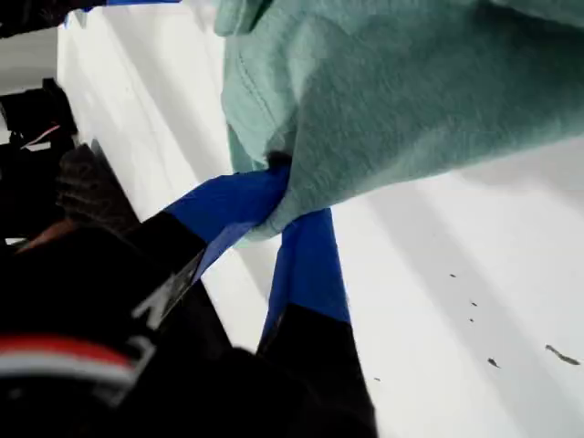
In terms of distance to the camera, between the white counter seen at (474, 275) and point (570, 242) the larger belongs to the white counter seen at (474, 275).
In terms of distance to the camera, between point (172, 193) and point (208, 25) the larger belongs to point (172, 193).
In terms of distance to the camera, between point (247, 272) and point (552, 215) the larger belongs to point (247, 272).
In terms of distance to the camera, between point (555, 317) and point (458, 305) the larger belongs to point (458, 305).
